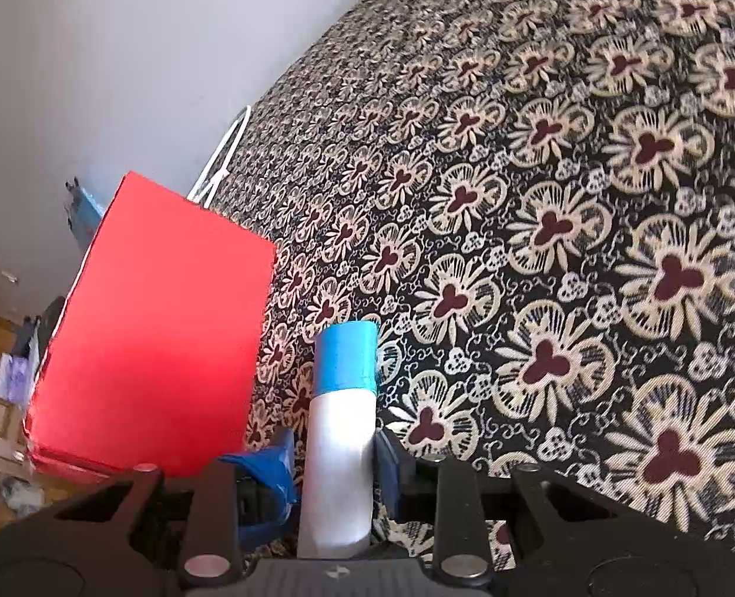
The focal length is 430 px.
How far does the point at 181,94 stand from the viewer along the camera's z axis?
0.648m

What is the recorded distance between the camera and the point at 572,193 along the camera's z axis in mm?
149

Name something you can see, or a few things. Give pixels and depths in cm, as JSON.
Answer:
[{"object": "red paper bag", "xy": [151, 336], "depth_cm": 23.1}, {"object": "bottle", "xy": [340, 448], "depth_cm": 13.1}]

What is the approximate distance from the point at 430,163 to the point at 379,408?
0.128 metres

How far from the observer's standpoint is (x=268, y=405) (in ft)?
0.801

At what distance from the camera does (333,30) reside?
1.638 feet

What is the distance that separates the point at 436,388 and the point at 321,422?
0.048 metres

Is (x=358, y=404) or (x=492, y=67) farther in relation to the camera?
(x=492, y=67)

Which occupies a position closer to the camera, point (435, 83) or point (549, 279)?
point (549, 279)

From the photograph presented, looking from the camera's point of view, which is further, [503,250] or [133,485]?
[503,250]

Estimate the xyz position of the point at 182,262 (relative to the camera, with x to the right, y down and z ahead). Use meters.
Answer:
(-0.118, -0.025, 0.263)

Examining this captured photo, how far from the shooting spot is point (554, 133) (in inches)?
6.51

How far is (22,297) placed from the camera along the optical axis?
4.896ft

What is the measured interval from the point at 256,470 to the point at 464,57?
0.254m

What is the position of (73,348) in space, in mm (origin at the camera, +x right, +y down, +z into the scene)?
(-154, 24, 192)

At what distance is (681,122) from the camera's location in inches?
4.71

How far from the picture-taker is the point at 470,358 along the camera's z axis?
0.515ft

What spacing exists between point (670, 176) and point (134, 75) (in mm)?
779
